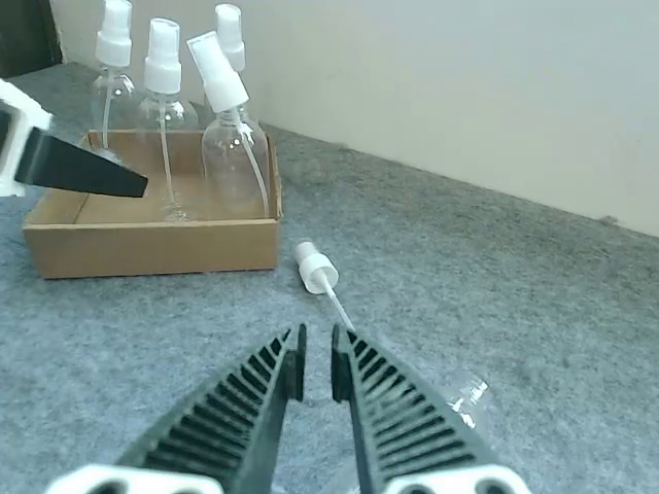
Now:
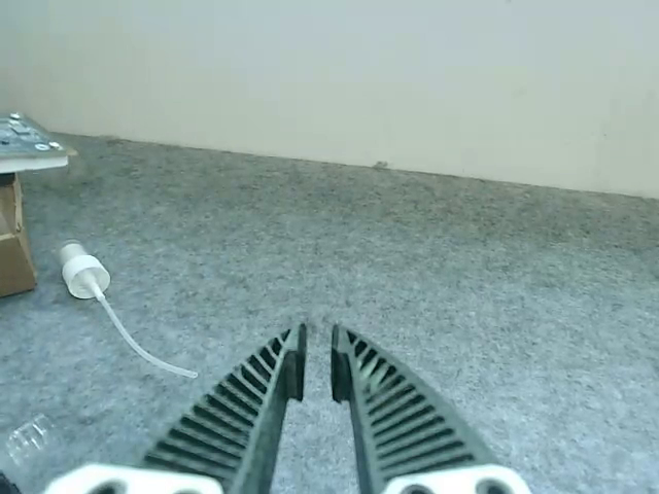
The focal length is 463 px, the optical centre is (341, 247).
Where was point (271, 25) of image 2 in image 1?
[528, 61]
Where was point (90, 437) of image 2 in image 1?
[311, 419]
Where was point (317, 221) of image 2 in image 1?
[534, 266]
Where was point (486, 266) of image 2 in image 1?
out of view
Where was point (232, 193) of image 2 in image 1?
[447, 219]
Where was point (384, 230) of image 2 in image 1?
[610, 292]
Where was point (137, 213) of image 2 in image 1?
[360, 220]
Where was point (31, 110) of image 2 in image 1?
[283, 111]
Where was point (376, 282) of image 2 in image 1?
[598, 348]
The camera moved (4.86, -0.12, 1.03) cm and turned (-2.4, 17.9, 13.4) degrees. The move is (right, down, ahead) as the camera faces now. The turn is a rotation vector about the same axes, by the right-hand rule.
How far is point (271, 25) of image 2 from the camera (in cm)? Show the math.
Same point in image 1: (528, 61)
Lens distortion: small
Without the rotation = (528, 61) rotated by (2.4, -17.9, -13.4) degrees = (330, 29)
Parallax in x = 330 - 271 = 59 px
Pixels from centre = 330 - 341 = -11 px
Depth = (focal length * move right - pixels from centre * move ahead) / parallax = (463 * 4.86 - (-11) * 1.03) / 59 = (2250.18 - (-11.33)) / 59 = 2261.51 / 59 = 38.3 cm
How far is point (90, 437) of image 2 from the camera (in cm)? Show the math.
Same point in image 1: (311, 419)
Lens distortion: small
Without the rotation = (311, 419) rotated by (2.4, -17.9, -13.4) degrees = (203, 426)
Parallax in x = 203 - 90 = 113 px
Pixels from centre = 203 - 341 = -138 px
Depth = (focal length * move right - pixels from centre * move ahead) / parallax = (463 * 4.86 - (-138) * 1.03) / 113 = (2250.18 - (-142.14)) / 113 = 2392.32 / 113 = 21.2 cm
